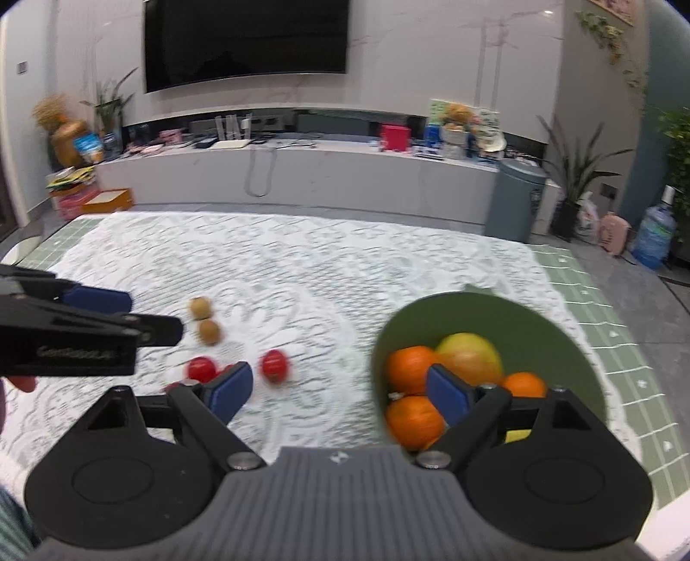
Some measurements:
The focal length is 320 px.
<question>Depth of the spot at pixel column 456, row 251 from the viewer?
[A] 175 inches
[B] 20 inches
[C] 85 inches
[D] 41 inches</question>
<answer>B</answer>
<question>How far off is the spot at pixel column 577, row 335 from whoever took this picture?
[A] 14 inches
[B] 80 inches
[C] 44 inches
[D] 25 inches</question>
<answer>A</answer>
<question>Depth estimate for the spot at pixel column 481, row 379, please.
[A] 5 inches
[B] 9 inches</question>
<answer>B</answer>
<question>What's the depth to the spot at pixel column 139, row 376?
[A] 6 inches
[B] 11 inches
[C] 21 inches
[D] 42 inches</question>
<answer>B</answer>
<question>In this picture, how far from the camera is the spot at pixel column 445, row 28?
[A] 47 inches
[B] 23 inches</question>
<answer>A</answer>
<question>The spot at pixel column 445, row 28 is how far from the spot at pixel column 139, row 376?
[A] 43 inches
[B] 73 inches</question>
<answer>B</answer>
